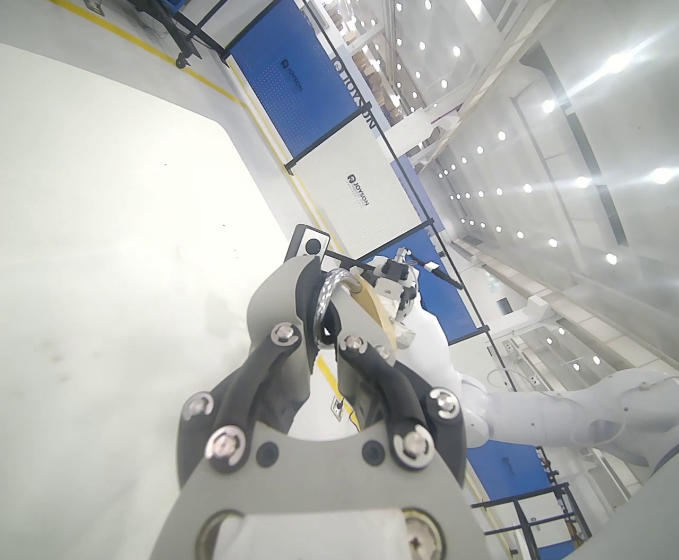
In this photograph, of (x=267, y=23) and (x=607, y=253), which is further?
(x=607, y=253)

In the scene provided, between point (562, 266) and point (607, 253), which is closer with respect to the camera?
point (607, 253)

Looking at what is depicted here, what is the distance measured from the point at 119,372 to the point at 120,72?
6.407 ft

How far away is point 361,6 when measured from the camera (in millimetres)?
4633

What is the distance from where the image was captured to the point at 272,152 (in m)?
2.980

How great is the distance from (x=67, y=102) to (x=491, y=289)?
21.844 ft

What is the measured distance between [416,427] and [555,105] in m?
5.071

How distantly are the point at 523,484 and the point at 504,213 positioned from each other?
507.5cm

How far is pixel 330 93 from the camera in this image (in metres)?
2.708

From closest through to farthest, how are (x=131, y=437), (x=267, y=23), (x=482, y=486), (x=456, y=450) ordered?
(x=456, y=450) < (x=131, y=437) < (x=267, y=23) < (x=482, y=486)

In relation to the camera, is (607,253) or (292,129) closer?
(292,129)

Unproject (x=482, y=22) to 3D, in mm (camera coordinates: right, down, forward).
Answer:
(2184, -3679, 3271)

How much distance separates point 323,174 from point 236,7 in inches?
73.63

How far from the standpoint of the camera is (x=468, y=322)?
10.022ft

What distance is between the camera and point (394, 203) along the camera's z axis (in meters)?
2.900

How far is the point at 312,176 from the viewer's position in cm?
304.4

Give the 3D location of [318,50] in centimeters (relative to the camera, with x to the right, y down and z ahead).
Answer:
(-12.9, -246.0, 260.3)

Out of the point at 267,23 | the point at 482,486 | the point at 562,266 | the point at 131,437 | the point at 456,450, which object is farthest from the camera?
the point at 562,266

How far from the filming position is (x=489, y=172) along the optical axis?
5.370m

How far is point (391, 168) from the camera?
9.163 feet

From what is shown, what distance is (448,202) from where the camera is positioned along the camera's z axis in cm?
626.4

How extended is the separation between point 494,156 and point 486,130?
21.12 inches

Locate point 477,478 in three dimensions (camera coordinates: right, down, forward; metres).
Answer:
(2.150, 2.898, 3.513)
